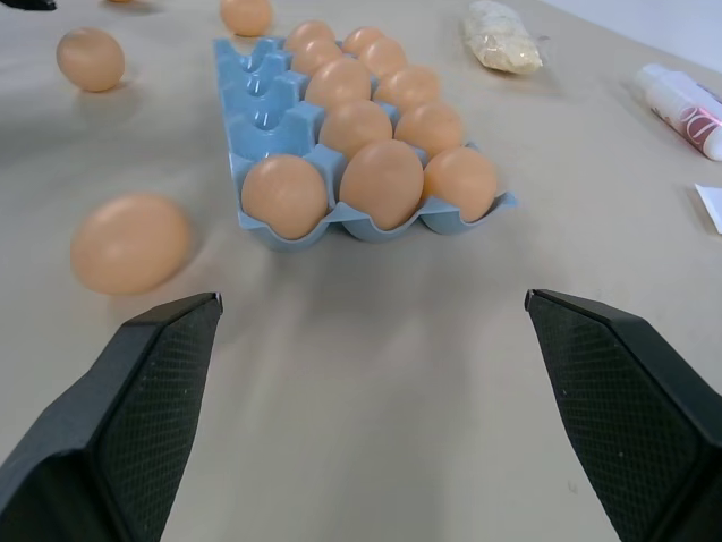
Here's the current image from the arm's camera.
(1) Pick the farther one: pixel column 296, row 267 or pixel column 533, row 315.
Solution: That's pixel column 296, row 267.
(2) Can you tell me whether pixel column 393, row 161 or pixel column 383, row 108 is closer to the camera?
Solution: Pixel column 393, row 161 is closer to the camera.
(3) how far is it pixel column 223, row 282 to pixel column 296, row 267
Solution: My estimate is 36 millimetres.
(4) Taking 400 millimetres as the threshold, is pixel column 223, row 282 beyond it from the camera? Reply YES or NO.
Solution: NO
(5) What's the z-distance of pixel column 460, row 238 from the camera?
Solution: It's about 253 millimetres away.
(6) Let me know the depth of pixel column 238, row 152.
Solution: 254 millimetres, roughly.
